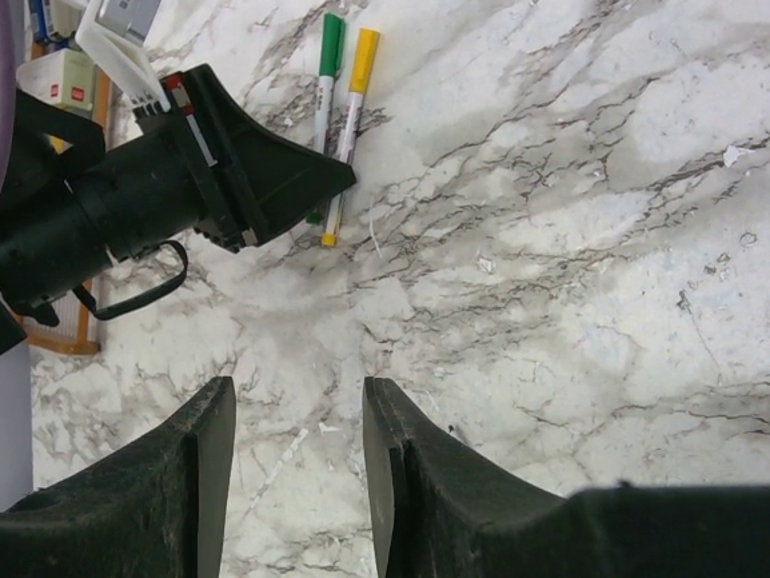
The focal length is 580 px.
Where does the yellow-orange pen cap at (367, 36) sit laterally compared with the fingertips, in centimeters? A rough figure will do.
Looks like 4 cm right.
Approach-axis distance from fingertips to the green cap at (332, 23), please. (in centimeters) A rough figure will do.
Around 32 cm forward.
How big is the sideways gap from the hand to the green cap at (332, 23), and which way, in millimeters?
14 mm right to line up with the green cap at (332, 23).
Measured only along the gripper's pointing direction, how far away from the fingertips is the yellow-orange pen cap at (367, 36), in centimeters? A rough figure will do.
Estimated 29 cm.
